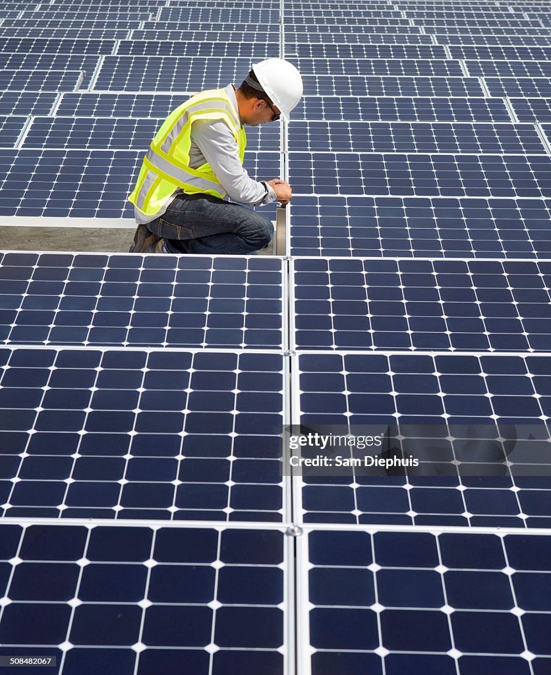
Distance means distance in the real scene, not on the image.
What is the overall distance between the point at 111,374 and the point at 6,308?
112 centimetres

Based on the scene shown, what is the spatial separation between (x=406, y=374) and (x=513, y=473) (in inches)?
35.6

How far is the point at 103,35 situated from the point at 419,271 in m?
12.0

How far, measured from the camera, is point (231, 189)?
6.64 metres

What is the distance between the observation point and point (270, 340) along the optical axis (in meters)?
4.61

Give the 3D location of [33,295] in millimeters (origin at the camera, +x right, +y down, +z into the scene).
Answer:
(-1649, -286, 5008)

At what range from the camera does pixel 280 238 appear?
6457 millimetres

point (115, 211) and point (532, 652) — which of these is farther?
point (115, 211)

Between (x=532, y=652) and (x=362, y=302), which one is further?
(x=362, y=302)

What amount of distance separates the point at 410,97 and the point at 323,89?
5.25 ft

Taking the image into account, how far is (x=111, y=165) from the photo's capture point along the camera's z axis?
8570mm

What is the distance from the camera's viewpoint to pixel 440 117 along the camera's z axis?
10180 mm

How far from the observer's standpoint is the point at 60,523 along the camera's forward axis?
11.0ft

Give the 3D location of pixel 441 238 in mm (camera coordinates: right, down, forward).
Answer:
(1451, -865, 6395)

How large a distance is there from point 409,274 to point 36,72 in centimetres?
964

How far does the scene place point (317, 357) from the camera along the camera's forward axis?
4.45 meters

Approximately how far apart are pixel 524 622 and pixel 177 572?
57.5 inches

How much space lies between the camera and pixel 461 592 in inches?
122

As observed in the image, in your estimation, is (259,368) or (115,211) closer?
(259,368)

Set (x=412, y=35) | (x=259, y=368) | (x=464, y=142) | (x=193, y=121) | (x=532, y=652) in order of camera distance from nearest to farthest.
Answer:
(x=532, y=652) < (x=259, y=368) < (x=193, y=121) < (x=464, y=142) < (x=412, y=35)

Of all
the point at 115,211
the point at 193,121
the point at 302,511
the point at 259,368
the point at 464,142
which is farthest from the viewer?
the point at 464,142

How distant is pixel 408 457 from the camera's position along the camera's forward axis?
12.3 feet

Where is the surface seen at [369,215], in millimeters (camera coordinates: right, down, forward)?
(866, -1121, 6766)
